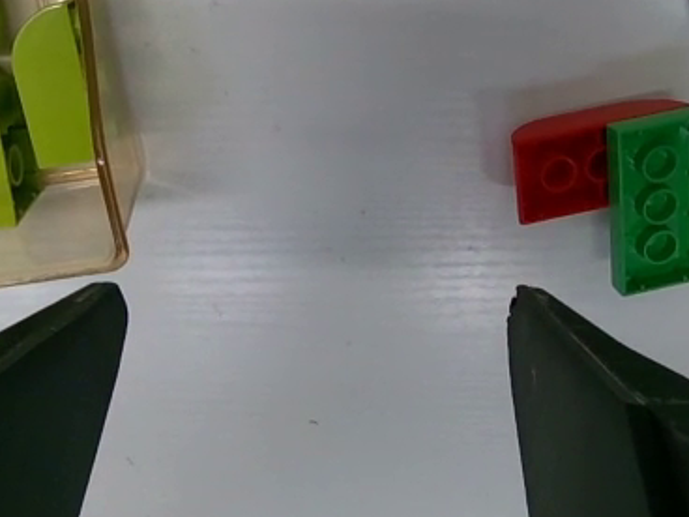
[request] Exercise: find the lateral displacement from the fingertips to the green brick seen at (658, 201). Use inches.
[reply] Right 4.7in
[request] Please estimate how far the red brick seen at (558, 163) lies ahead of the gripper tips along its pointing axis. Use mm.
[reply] 97mm
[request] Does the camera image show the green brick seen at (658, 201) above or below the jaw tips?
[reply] Above
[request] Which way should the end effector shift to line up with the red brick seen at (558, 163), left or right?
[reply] Right
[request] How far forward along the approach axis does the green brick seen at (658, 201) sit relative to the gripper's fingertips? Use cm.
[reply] 8.8cm
